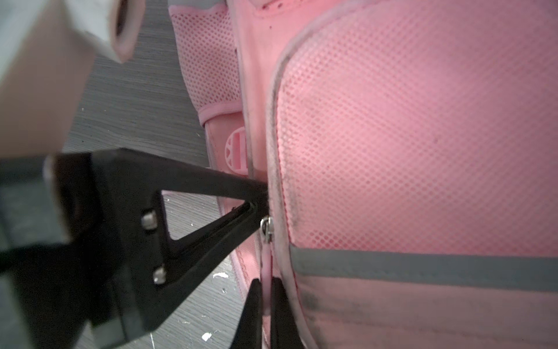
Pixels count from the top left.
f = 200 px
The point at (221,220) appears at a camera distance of 9.8 cm.
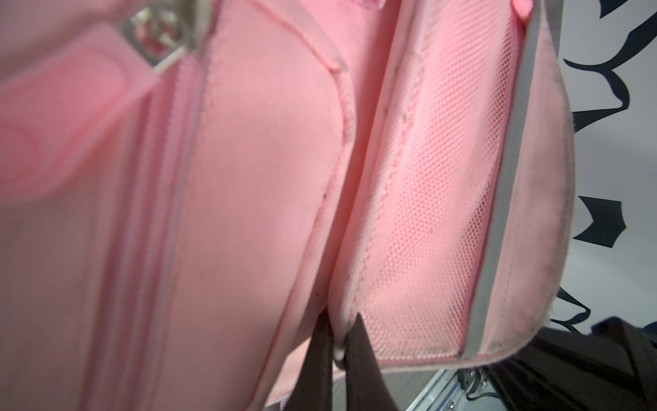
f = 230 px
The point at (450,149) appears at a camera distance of 9.7 cm.
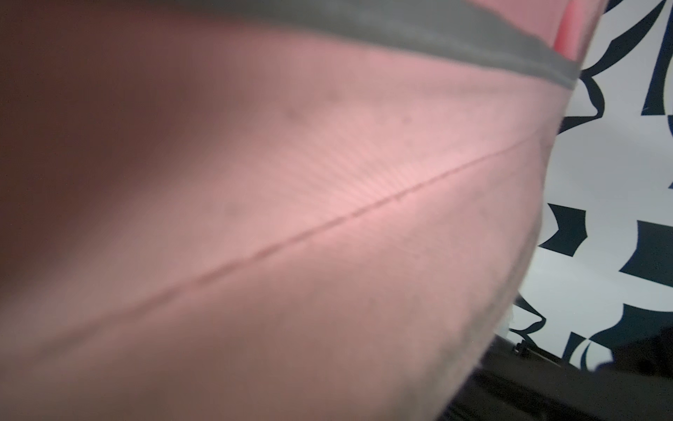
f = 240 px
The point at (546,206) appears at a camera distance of 50.0 cm.
